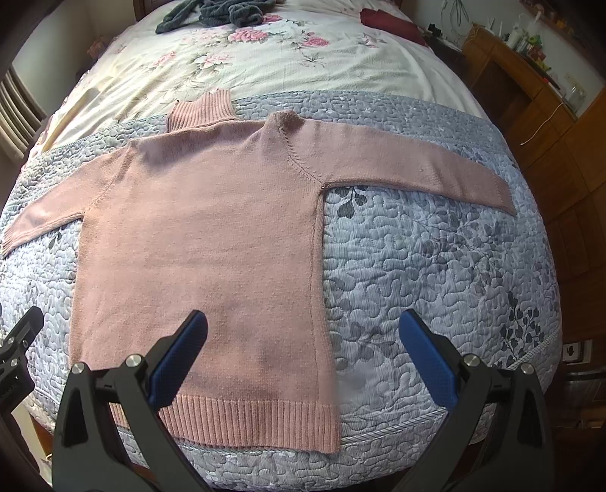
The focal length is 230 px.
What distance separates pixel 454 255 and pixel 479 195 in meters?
0.16

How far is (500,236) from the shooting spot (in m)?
0.32

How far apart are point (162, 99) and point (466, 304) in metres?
0.78

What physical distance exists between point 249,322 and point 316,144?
0.990 ft

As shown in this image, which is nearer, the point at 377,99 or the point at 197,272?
the point at 197,272

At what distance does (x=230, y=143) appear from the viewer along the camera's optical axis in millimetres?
384

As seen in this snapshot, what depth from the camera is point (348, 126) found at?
39.2 cm

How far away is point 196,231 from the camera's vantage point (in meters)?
0.32

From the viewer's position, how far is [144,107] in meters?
0.41

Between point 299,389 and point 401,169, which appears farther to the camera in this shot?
point 401,169

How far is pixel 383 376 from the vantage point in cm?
25.4

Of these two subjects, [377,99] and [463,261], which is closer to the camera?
[463,261]

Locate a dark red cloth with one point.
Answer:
(390,22)

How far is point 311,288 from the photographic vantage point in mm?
285

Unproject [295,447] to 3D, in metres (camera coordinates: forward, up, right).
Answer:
(0.214, -0.255, -0.010)

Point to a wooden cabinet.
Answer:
[530, 98]

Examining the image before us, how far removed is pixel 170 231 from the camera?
0.31 m

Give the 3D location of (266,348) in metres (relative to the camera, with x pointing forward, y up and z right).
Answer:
(0.261, -0.122, -0.046)

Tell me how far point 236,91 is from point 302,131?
0.23 metres
